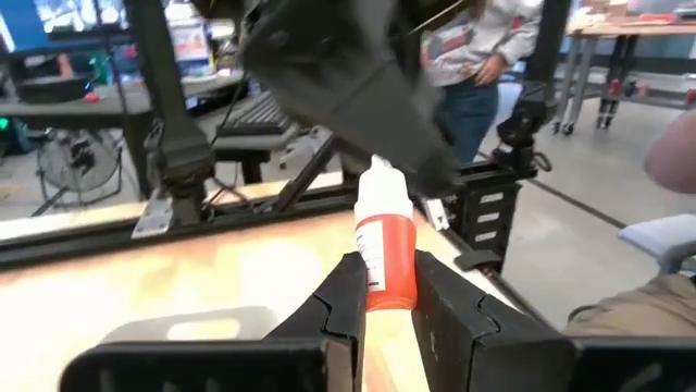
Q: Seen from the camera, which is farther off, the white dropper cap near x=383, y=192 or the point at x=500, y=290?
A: The point at x=500, y=290 sits farther back.
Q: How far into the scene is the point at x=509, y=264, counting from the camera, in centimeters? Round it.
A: Close to 174 cm.
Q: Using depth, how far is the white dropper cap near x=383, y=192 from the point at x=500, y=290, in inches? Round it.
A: About 14 in apart.
